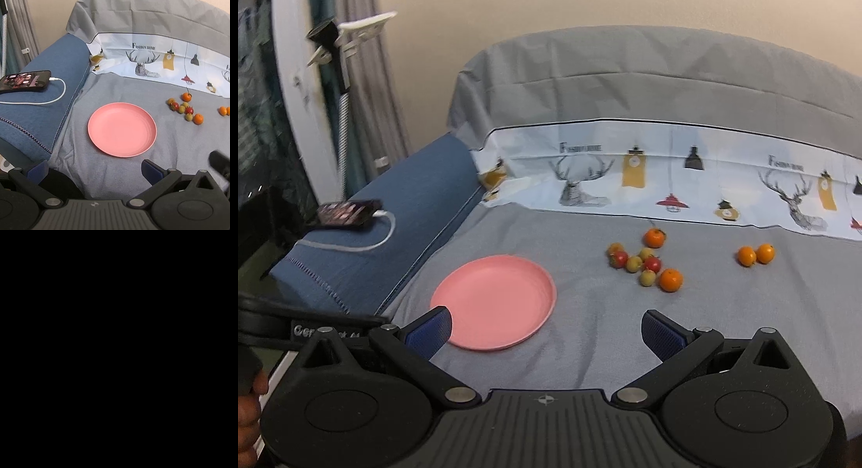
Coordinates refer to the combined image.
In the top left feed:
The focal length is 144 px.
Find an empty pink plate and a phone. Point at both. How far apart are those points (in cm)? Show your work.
Empty pink plate: at (122, 129), depth ~ 41.9 cm
Phone: at (23, 81), depth ~ 32.8 cm
Offset across the image ~ 29.7 cm
Depth offset = 41.9 - 32.8 = 9.1 cm
Straight-line distance = sqrt(offset across the image**2 + depth offset**2) = sqrt(29.7**2 + 9.1**2) = 31.1 cm
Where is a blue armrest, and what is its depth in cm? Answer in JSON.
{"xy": [38, 112], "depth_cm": 30.7}
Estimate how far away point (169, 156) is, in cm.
35.3
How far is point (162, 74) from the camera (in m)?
0.607
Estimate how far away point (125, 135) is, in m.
0.405
